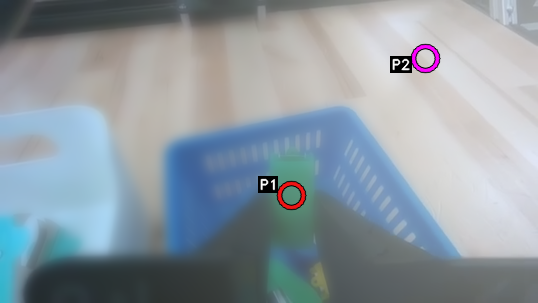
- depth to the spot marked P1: 0.110 metres
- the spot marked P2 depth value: 0.308 metres
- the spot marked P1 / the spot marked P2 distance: 0.288 metres
